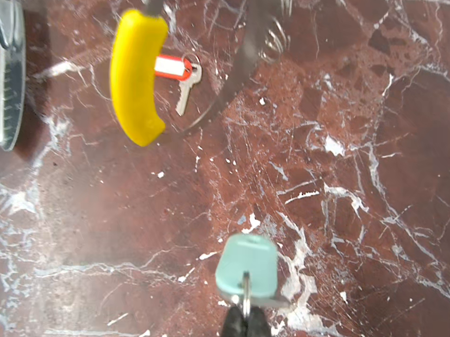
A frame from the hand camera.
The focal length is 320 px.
Point to a red-tagged key, then give the depth in inches.

(x=176, y=67), 12.1 in

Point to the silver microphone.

not visible

